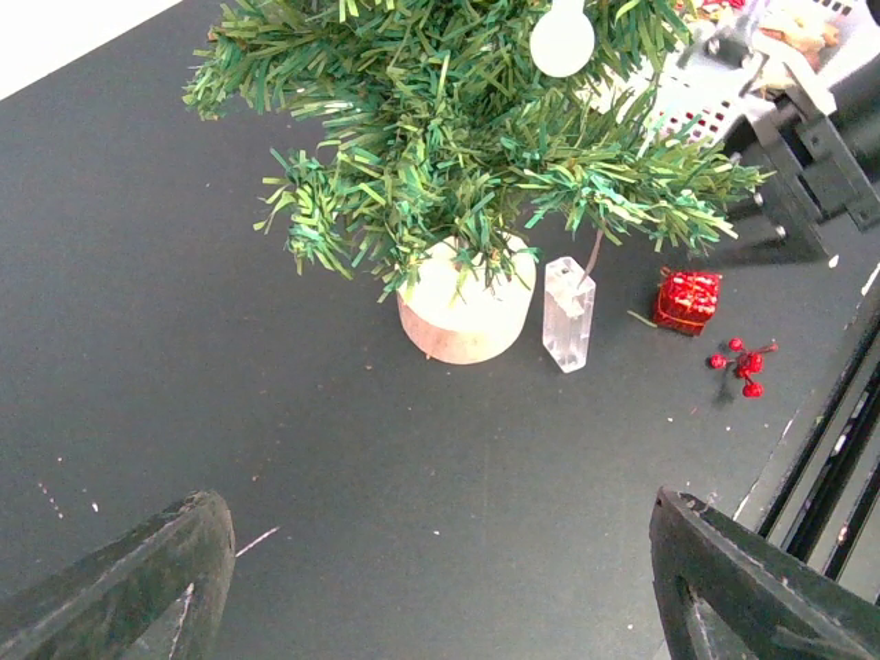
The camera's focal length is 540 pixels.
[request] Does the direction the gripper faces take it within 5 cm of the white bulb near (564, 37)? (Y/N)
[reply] N
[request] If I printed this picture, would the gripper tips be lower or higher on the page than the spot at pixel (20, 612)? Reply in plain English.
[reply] In the picture, the gripper tips appear higher than the spot at pixel (20, 612).
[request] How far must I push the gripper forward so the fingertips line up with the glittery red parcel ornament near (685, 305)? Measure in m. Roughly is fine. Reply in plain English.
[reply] Counting only the direction the gripper points, the glittery red parcel ornament near (685, 305) is ahead of the jaw tips by 0.28 m.
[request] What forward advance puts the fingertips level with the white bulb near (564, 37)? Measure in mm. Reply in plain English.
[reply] Along where the gripper points, the separation between its tips and the white bulb near (564, 37) is 76 mm.
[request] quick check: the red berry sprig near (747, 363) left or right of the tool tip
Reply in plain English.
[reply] To bring the tool in line with the red berry sprig near (747, 363), nudge it right.
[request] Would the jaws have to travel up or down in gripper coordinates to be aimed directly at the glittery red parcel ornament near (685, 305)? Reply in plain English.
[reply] For pointing at the glittery red parcel ornament near (685, 305), the required vertical shift in the gripper's frame is down.
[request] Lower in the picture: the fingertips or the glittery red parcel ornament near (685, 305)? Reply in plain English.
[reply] In the picture, the fingertips appear lower than the glittery red parcel ornament near (685, 305).
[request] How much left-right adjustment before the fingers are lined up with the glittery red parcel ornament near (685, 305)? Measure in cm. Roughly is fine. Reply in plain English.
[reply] With respect to the gripper tips, the lateral displacement of the glittery red parcel ornament near (685, 305) is 16 cm to the right.
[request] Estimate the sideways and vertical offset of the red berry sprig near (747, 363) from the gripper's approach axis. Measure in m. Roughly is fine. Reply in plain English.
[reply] Aligning the claw with the red berry sprig near (747, 363) in the gripper's frame takes 0.21 m to the right and 0.11 m down.
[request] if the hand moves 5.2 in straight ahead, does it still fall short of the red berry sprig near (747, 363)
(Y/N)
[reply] Y
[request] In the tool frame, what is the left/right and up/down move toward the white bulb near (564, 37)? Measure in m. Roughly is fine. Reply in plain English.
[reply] The alignment correction needed for the white bulb near (564, 37) in the gripper frame is 0.03 m to the right and 0.08 m up.
